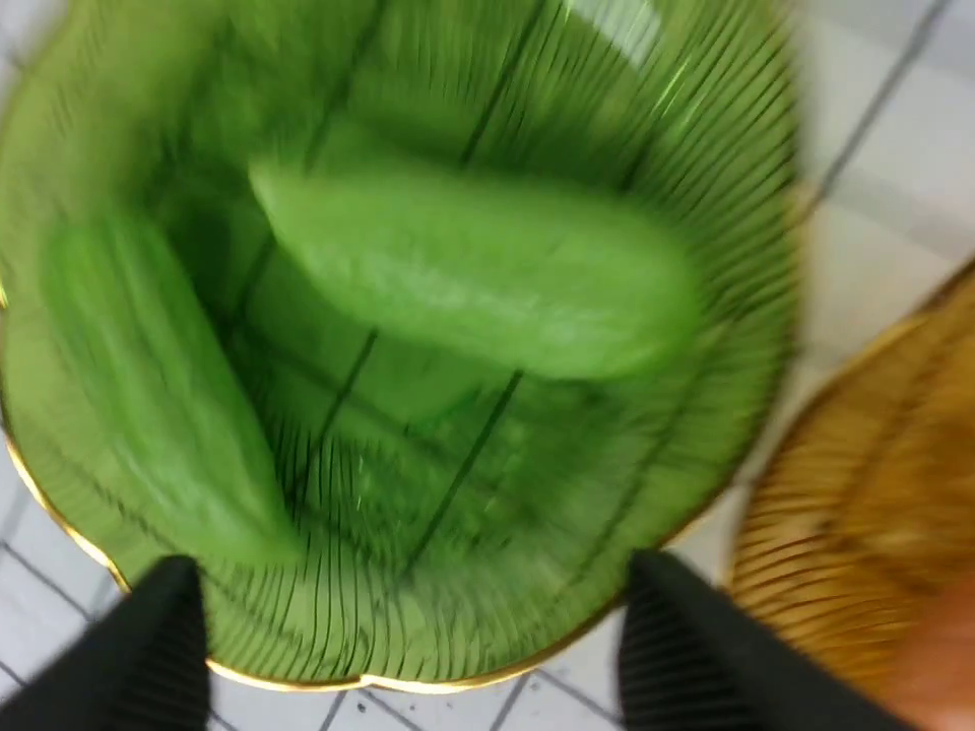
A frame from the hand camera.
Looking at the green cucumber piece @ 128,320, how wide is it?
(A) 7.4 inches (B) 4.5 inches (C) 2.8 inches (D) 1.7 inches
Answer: D
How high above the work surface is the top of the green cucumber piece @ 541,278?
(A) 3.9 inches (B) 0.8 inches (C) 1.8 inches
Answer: C
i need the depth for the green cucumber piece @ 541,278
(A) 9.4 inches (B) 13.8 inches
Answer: A
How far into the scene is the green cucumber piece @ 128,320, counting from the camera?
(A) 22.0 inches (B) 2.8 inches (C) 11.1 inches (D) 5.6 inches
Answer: C
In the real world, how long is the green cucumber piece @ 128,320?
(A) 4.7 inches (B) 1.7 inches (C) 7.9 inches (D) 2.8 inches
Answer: A
